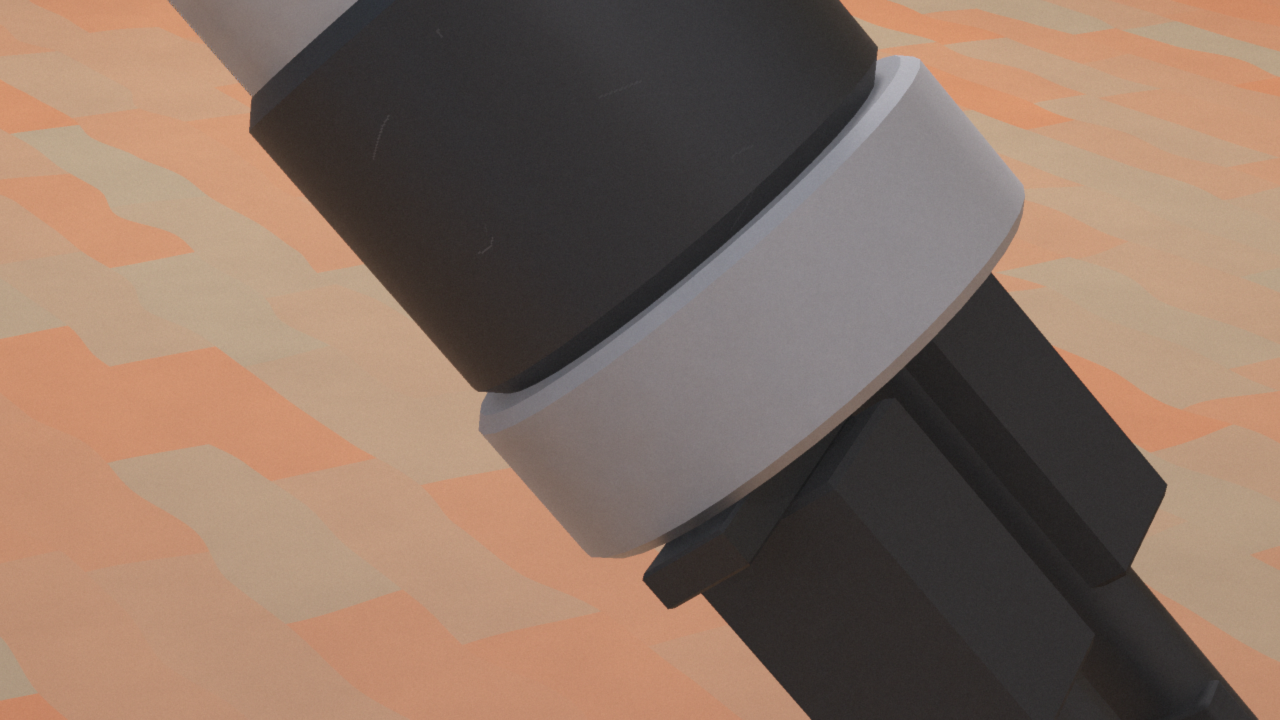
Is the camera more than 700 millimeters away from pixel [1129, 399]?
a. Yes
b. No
a
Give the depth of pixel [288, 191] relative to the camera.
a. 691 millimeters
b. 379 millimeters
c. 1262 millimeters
c
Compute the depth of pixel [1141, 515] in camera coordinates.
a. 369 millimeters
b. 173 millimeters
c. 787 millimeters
a
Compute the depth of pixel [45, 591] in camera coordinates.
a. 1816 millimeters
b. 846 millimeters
b
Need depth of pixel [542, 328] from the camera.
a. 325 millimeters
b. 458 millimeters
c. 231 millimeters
a
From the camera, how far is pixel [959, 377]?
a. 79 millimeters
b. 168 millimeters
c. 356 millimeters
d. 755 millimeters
c
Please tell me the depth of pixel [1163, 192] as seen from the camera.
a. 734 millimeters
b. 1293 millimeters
b
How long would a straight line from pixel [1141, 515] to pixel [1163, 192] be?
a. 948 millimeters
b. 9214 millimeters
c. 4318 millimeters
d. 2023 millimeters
a
